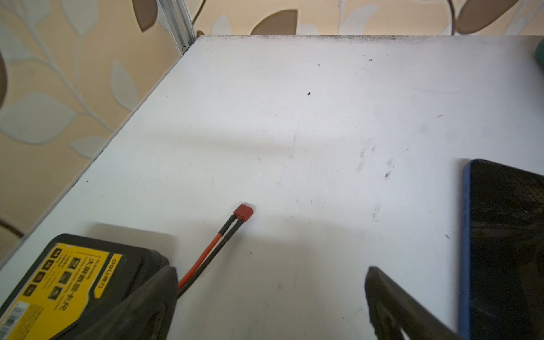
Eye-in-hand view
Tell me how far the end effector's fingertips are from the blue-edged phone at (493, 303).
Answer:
About 140mm
